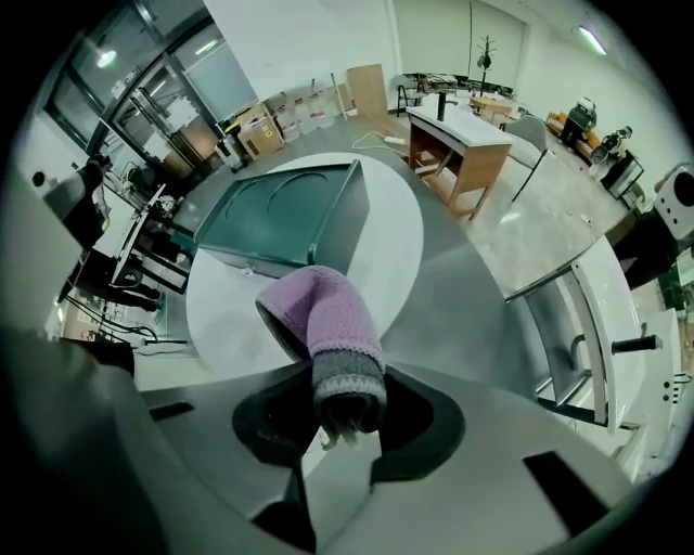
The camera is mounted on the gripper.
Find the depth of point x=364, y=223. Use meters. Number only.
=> 0.225
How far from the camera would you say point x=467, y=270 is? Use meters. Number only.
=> 0.780
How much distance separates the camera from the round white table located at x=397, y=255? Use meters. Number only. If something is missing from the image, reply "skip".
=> 0.195
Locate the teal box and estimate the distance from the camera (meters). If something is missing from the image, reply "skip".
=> x=277, y=216, 0.169 meters
